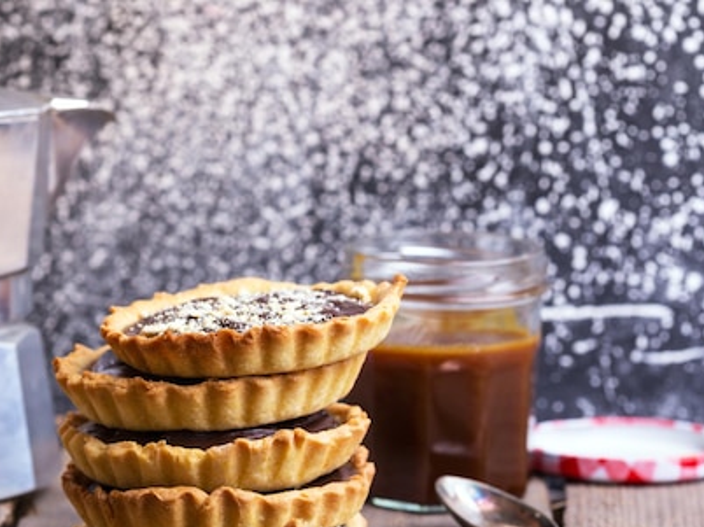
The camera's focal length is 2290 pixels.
Query: How much is the distance from the glass jar at (452, 361) to the fluted tart crust at (216, 510)?
a. 51.1cm b. 22.8cm c. 15.2cm d. 34.1cm
Result: c
Query: To grasp the glass jar, what opening width is needed?
a. 6.0cm b. 11.8cm
Result: a
Query: What is the length of the glass jar at its widest or tallest, whichever is longer?
a. 7.3cm b. 10.2cm
Result: b
